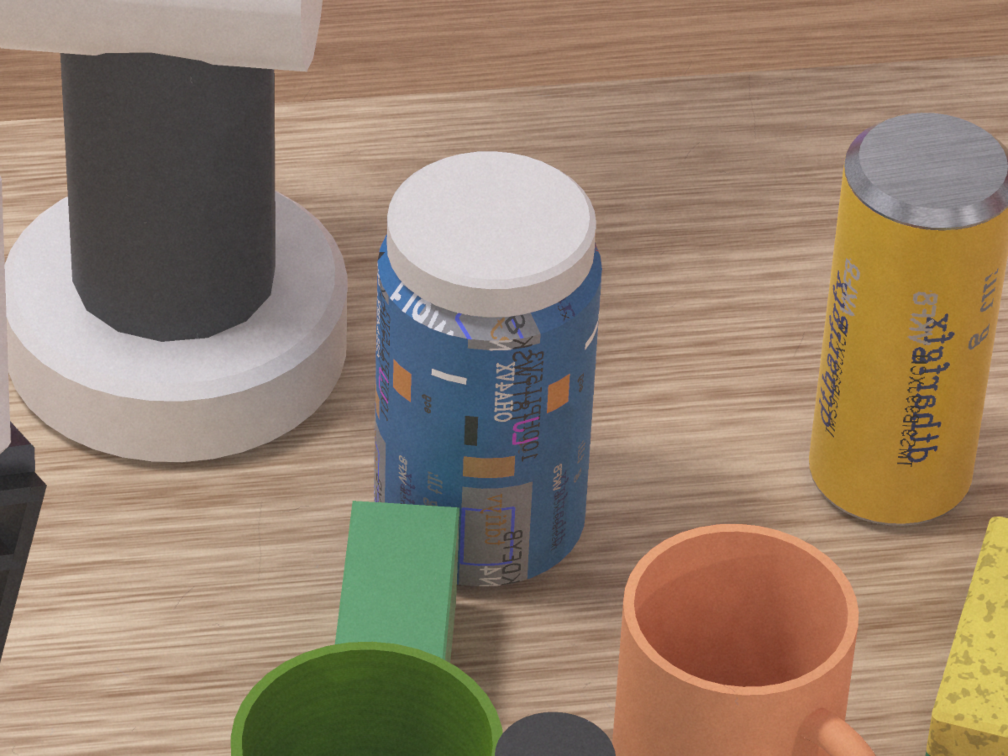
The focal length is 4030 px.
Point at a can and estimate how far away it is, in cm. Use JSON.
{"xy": [910, 317], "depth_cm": 122.5}
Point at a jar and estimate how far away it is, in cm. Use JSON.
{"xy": [489, 358], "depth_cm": 119.1}
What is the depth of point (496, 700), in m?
1.231
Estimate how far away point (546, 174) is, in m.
1.211
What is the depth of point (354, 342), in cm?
134.6
